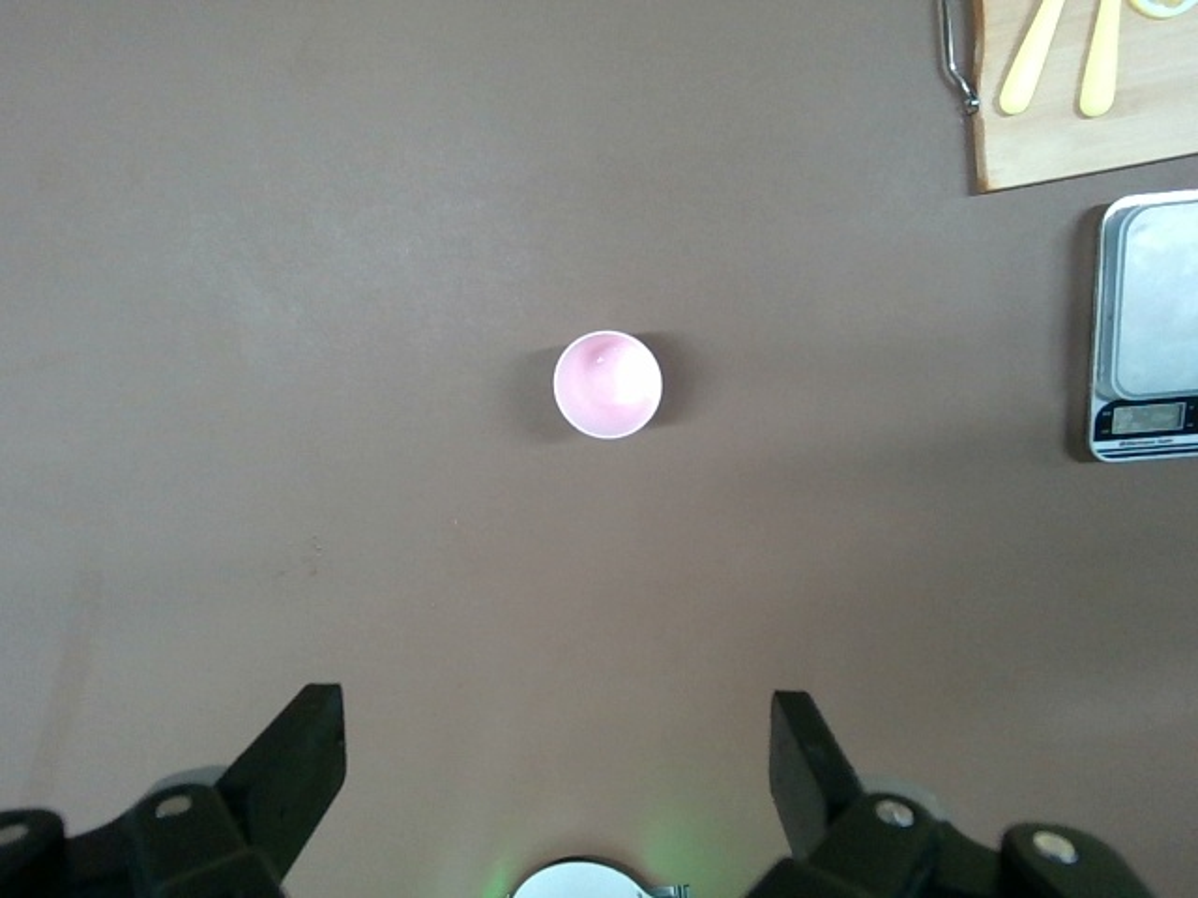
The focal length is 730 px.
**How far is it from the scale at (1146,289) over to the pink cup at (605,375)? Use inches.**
16.0

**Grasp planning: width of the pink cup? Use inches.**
3.2

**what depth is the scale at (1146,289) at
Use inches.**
21.0

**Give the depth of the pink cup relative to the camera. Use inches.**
22.7

